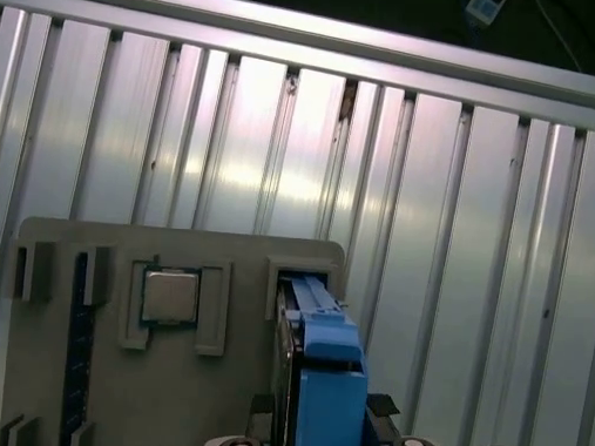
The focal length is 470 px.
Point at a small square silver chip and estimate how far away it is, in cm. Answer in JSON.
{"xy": [169, 295], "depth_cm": 28.6}
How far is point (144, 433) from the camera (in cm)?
29.2
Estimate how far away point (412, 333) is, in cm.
30.8
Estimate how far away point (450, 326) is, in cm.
30.9
